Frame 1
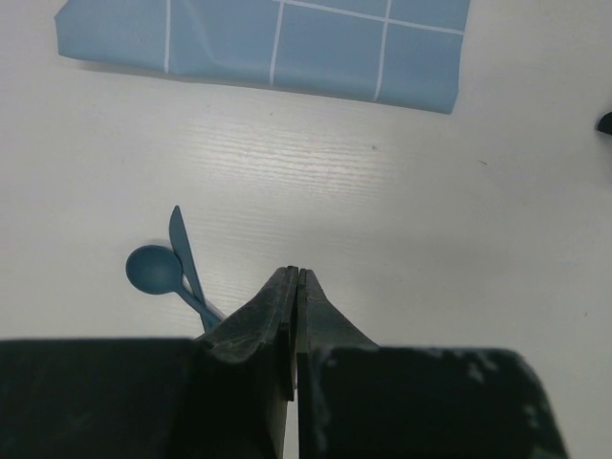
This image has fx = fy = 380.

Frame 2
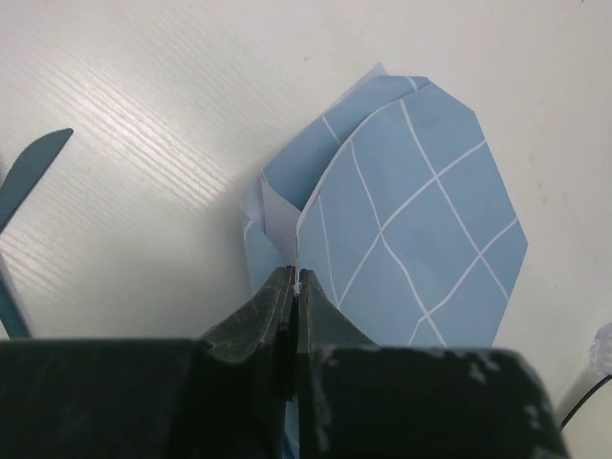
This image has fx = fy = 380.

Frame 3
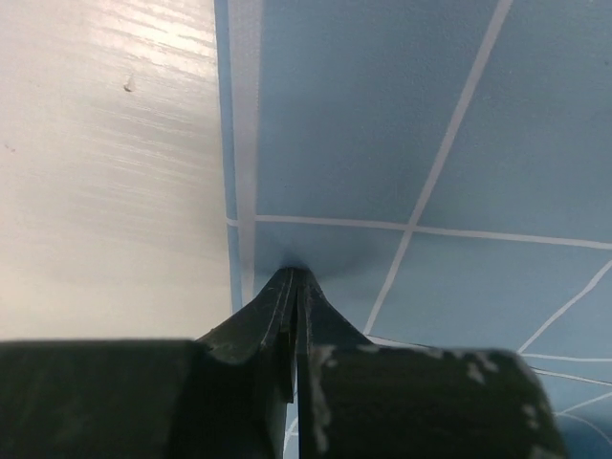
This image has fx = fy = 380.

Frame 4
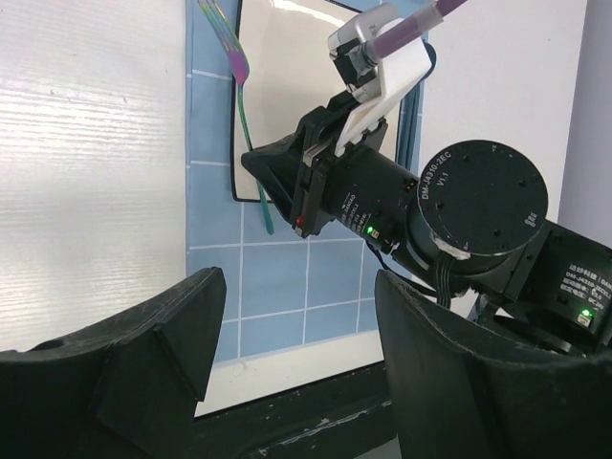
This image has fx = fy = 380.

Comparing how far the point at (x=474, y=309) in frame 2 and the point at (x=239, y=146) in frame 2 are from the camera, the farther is the point at (x=474, y=309) in frame 2.
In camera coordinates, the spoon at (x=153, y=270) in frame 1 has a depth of 30.9 cm.
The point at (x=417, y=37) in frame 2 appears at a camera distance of 30.5 cm.
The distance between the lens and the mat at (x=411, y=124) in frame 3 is 10.2 cm.
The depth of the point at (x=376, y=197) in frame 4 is 24.3 cm.
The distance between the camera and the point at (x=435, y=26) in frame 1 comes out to 29.4 cm.
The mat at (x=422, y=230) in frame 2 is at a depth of 31.6 cm.
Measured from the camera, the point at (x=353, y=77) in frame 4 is 20.1 cm away.
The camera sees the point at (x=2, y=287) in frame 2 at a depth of 20.7 cm.
